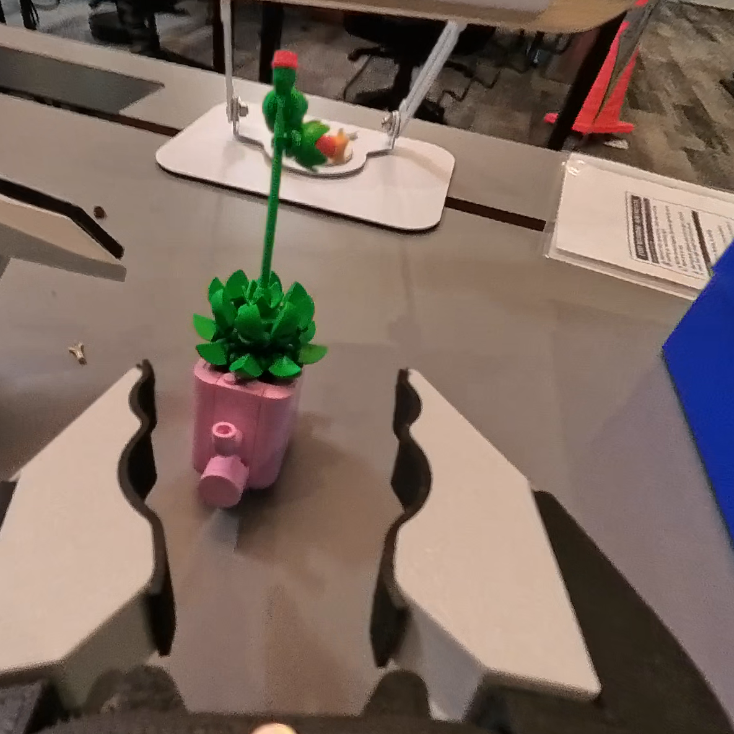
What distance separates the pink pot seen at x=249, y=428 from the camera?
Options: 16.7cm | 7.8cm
16.7cm
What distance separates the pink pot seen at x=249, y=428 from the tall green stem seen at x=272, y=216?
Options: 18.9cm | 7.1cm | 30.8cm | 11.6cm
7.1cm
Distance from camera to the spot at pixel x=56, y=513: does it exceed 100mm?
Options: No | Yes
No
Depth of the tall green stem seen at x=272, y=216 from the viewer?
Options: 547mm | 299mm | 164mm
164mm
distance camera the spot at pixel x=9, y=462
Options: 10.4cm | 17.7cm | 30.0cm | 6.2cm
17.7cm
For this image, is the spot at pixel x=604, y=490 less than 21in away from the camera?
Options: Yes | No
Yes
